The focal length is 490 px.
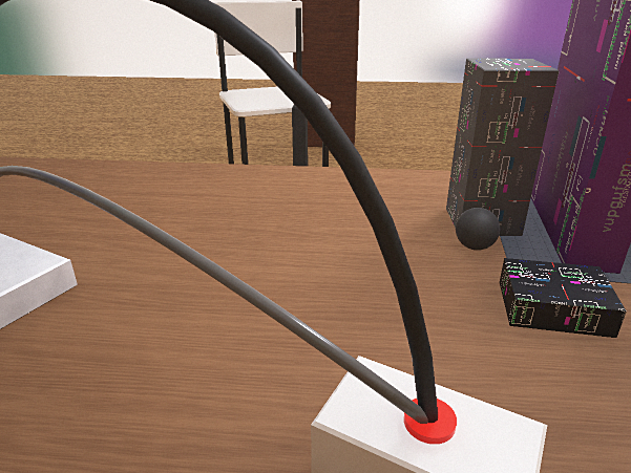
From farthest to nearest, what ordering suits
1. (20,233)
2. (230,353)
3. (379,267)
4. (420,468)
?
1. (20,233)
2. (379,267)
3. (230,353)
4. (420,468)

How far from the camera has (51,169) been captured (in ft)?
2.60

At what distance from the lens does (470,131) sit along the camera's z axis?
1.773 ft

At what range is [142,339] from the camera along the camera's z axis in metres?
0.43

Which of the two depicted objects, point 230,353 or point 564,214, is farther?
point 564,214

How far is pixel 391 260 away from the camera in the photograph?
23.1 centimetres

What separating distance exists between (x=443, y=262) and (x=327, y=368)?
0.21 metres

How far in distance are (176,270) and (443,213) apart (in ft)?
1.13

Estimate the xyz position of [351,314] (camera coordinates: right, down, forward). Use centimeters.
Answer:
(3.3, 7.3, 45.7)

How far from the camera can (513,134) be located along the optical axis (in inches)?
20.74

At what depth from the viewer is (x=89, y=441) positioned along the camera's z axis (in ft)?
1.10

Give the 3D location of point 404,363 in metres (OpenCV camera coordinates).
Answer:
(0.073, 0.104, 0.400)

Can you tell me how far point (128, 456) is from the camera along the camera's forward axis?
326mm

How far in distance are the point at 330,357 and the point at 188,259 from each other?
0.326 ft

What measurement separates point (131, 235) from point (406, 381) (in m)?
0.41

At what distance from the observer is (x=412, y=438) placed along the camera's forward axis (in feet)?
0.87

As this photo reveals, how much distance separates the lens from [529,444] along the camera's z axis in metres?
0.26

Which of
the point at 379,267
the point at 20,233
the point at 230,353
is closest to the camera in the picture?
the point at 230,353

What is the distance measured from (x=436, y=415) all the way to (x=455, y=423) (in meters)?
0.01

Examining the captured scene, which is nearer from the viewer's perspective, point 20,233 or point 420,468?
point 420,468

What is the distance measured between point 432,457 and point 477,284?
274mm

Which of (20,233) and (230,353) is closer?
(230,353)

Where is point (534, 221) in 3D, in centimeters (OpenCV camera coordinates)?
(28.0, -1.9, 62.0)
